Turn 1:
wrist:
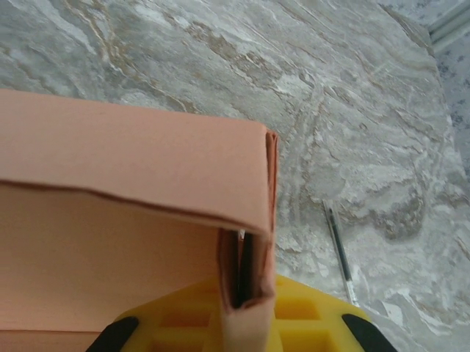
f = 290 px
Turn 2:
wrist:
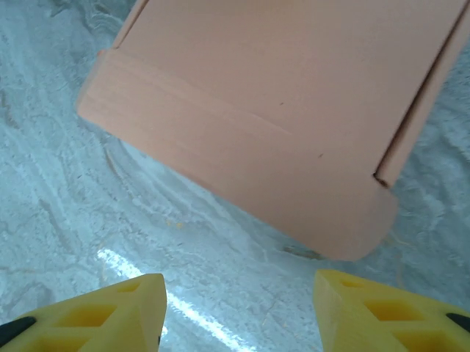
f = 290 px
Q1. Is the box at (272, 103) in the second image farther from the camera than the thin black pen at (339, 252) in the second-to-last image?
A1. No

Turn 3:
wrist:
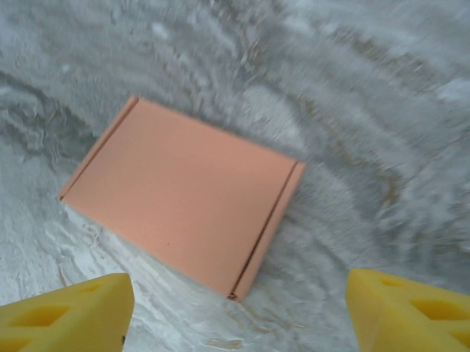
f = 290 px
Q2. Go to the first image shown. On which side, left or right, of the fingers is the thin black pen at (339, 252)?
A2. Right

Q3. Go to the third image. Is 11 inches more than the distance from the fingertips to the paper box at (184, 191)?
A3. Yes

